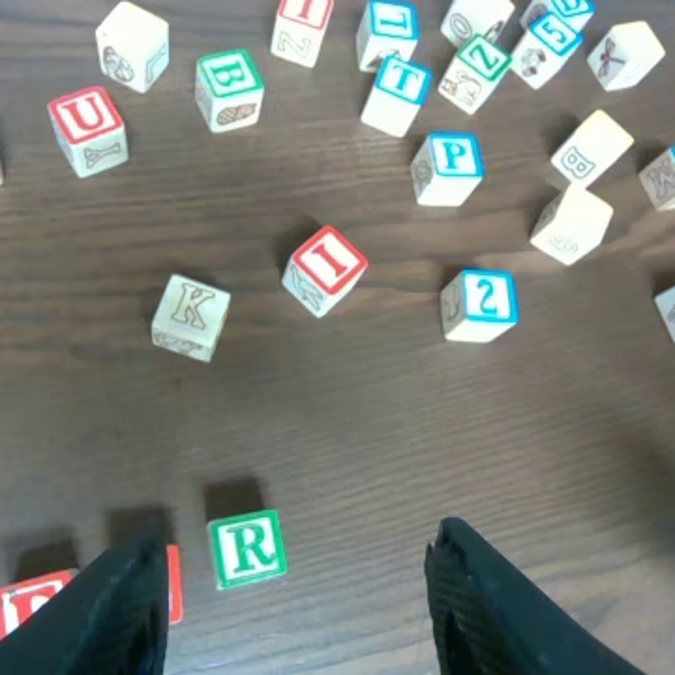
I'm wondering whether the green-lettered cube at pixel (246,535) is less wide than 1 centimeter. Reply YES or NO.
NO

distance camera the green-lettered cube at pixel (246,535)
26.2 centimeters

